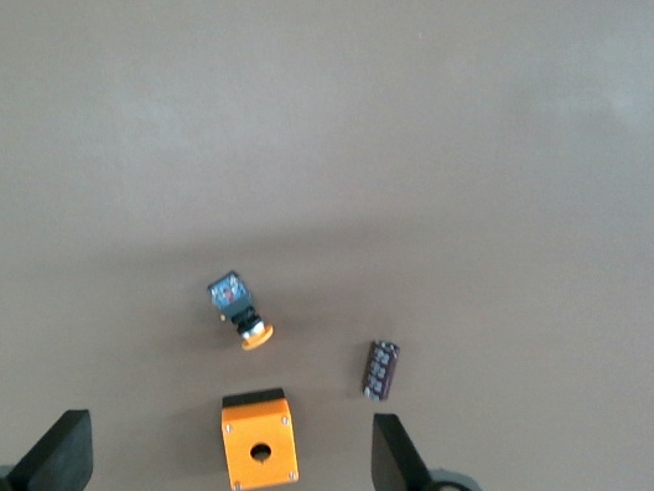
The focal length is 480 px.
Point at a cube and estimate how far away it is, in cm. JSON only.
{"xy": [261, 442], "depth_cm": 49.6}
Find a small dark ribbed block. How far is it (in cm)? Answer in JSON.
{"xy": [383, 370], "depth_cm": 53.4}
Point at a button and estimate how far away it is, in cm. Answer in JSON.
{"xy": [238, 309], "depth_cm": 51.5}
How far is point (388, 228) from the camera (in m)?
0.534
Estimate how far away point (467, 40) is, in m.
0.509
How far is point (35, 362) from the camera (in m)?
0.522
